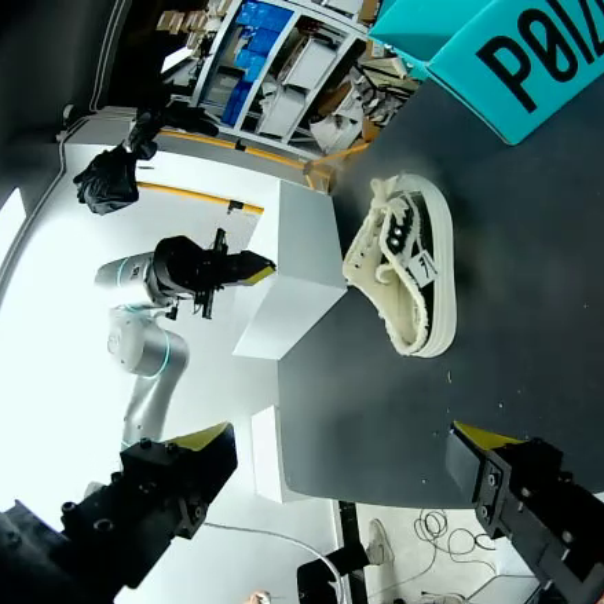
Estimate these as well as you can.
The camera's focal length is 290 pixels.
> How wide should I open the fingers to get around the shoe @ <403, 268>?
13.7 centimeters.
